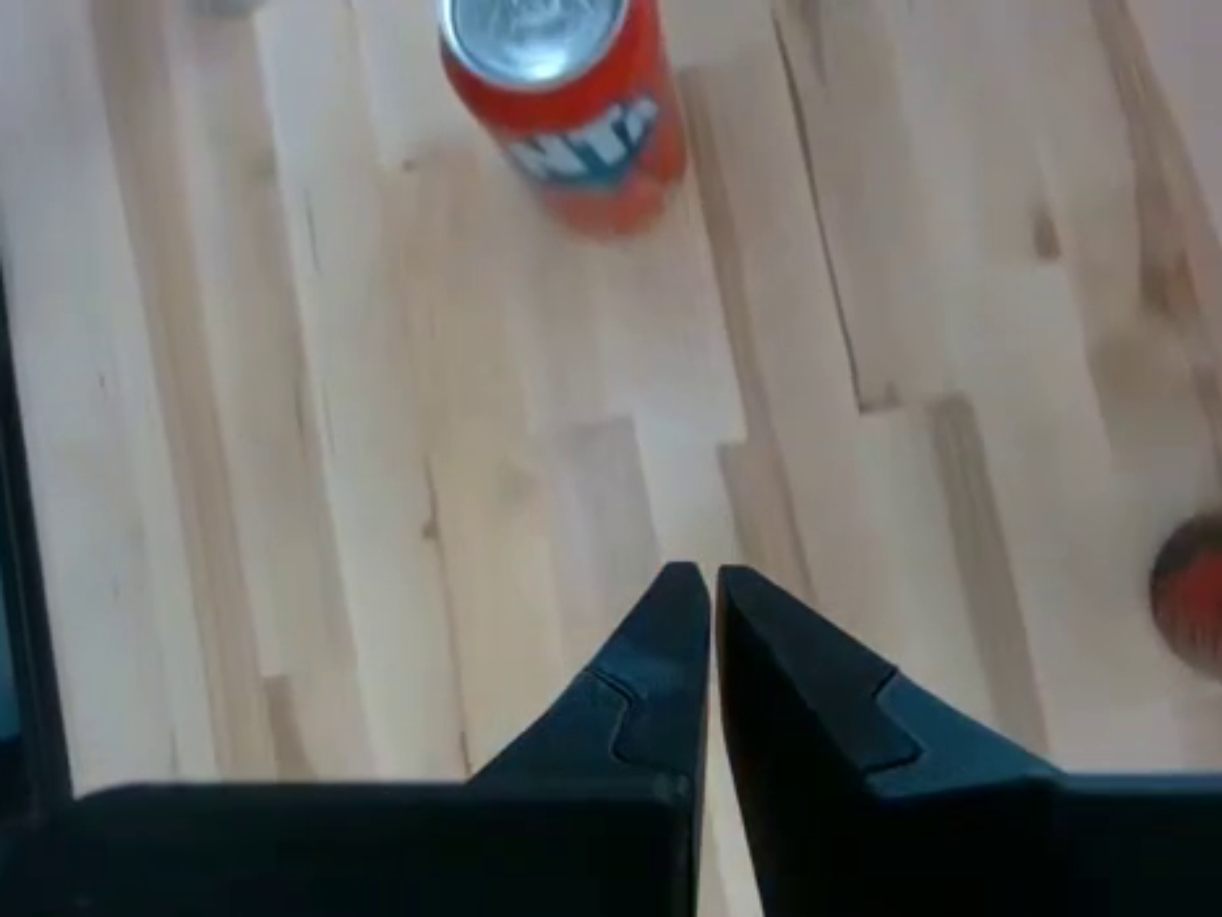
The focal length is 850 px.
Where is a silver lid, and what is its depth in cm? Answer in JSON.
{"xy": [531, 43], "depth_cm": 22.8}
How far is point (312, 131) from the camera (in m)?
0.369
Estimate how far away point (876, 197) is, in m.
0.334
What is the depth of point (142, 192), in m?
0.378
